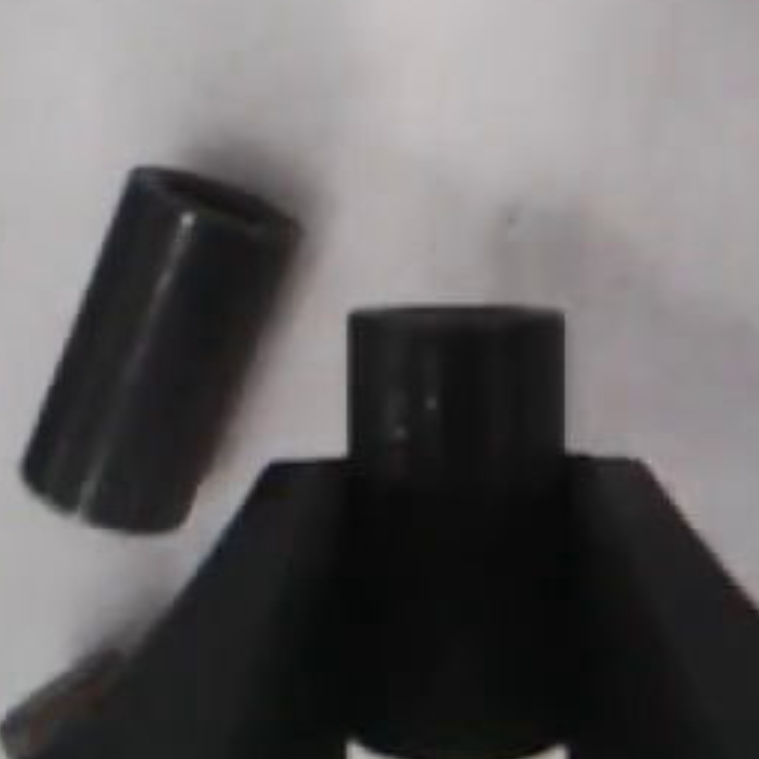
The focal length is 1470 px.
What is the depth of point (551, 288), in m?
0.135
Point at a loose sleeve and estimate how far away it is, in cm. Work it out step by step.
Position in the image: (159, 354)
Opposite edges: (96, 527), (225, 182)
Apparent size = √((225 − 96)² + (527 − 182)²) = 368 px
Physical size ≈ 3.4 cm
Distance from the camera = focal length × physical size ÷ apparent size = 1470 × 3.4 ÷ 368 = 13.6 cm
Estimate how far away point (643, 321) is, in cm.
13.4
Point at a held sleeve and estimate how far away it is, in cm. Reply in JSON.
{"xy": [452, 425], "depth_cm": 10.8}
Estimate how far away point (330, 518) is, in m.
0.104
